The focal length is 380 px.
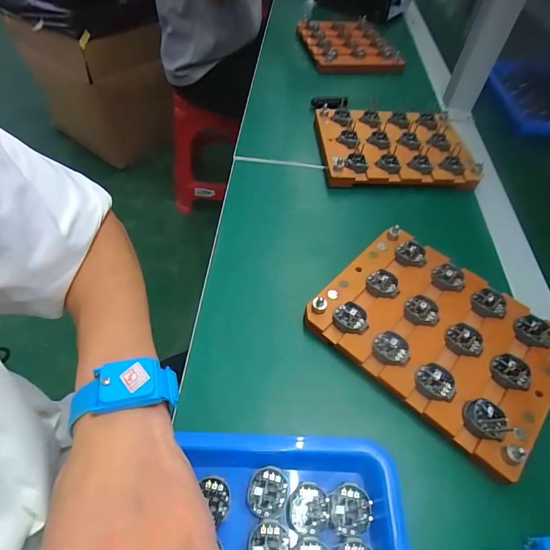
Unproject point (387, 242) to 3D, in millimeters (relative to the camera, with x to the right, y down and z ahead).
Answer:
(112, -33, 376)

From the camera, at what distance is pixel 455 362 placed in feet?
0.99

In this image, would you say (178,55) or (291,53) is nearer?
(291,53)

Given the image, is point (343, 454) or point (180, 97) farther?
point (180, 97)

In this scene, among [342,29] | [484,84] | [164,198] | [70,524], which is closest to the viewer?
[70,524]

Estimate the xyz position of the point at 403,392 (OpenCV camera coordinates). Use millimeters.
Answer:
(97, 89, 284)

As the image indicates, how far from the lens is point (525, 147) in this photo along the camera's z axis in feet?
1.89

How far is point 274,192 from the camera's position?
430 millimetres

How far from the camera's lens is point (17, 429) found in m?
0.28

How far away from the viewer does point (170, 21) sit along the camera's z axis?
1.15 metres

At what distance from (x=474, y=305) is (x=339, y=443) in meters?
0.18

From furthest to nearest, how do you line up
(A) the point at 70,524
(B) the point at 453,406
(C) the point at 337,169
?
1. (C) the point at 337,169
2. (B) the point at 453,406
3. (A) the point at 70,524

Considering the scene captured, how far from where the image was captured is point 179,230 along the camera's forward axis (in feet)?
5.28

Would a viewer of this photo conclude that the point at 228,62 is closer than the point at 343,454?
No

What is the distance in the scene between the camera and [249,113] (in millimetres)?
1058

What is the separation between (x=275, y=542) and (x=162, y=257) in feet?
4.54

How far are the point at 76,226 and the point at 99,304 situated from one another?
0.06 m

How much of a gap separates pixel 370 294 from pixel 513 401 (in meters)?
0.13

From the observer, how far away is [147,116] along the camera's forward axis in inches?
58.50

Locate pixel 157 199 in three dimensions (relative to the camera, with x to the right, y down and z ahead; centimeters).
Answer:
(-54.8, -35.4, 174.8)

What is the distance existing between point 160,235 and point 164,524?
1533 mm

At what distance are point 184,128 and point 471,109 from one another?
42.53 inches

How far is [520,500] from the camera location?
253 mm
